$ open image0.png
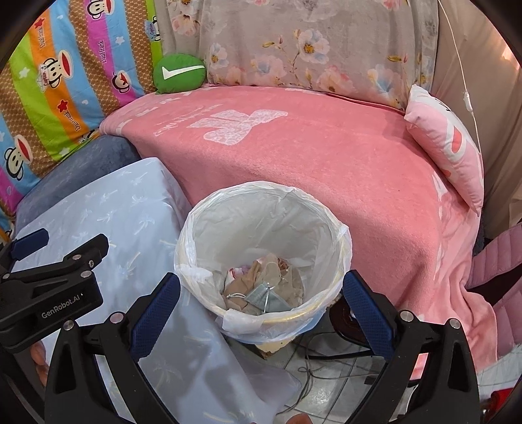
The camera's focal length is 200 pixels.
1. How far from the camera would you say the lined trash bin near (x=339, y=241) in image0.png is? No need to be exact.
Approx. 28cm
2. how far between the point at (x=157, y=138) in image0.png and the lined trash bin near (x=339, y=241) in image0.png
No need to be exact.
Approx. 57cm
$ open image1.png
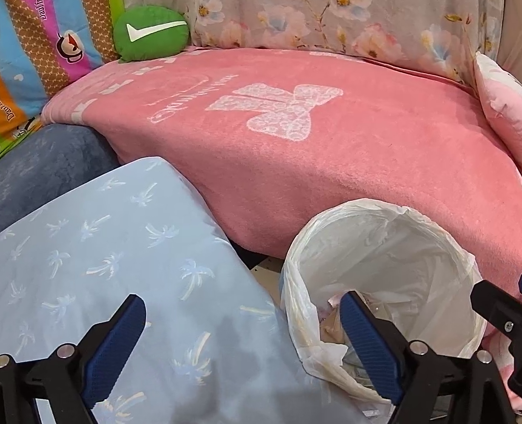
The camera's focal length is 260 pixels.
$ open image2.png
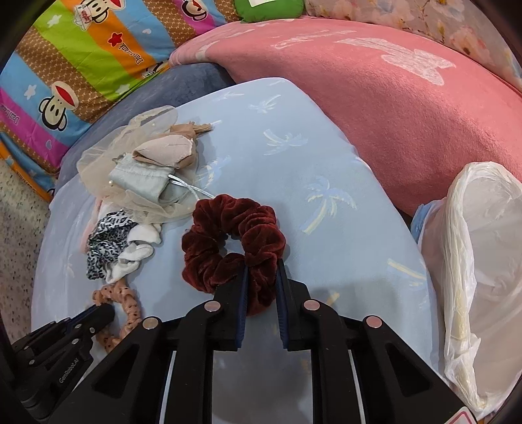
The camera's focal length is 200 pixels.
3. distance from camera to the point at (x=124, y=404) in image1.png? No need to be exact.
Approx. 17cm
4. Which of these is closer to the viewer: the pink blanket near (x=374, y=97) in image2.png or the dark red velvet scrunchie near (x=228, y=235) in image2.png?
The dark red velvet scrunchie
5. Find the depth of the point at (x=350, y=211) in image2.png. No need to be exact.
Approx. 14cm
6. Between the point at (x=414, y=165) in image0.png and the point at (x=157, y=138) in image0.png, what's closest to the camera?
The point at (x=414, y=165) in image0.png
